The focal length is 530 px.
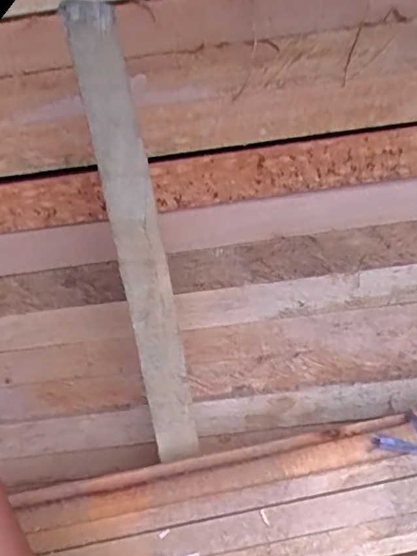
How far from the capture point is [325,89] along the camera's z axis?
24.36 inches

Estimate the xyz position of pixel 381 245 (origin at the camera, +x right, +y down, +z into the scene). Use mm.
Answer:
(212, -39, 645)

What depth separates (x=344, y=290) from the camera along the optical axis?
66.9 centimetres

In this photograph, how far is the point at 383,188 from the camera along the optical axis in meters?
0.615

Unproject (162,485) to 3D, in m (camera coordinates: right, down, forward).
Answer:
(-0.049, 0.218, 0.550)

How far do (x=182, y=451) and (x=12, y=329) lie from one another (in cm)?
27.7

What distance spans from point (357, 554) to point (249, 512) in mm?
113

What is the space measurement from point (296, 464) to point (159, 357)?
18.3cm

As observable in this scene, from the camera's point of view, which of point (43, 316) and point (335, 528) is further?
point (43, 316)

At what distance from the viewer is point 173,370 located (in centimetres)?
58.8

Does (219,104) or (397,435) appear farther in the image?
(219,104)

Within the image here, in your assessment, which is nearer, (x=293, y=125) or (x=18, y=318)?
(x=293, y=125)

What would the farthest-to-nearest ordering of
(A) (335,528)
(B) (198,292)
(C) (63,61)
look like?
(B) (198,292) → (C) (63,61) → (A) (335,528)

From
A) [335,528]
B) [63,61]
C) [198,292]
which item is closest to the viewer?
[335,528]

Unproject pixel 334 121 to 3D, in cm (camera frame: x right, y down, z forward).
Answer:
(14.8, -18.4, 62.3)

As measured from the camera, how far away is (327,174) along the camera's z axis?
2.044 ft

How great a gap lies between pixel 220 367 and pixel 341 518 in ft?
0.835

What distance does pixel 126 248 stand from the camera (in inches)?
20.95

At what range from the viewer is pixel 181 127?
2.032 feet

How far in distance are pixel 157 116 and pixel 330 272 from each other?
0.283 metres

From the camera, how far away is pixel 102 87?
0.475m

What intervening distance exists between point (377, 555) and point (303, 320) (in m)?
0.278

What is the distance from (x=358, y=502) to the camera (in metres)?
0.518
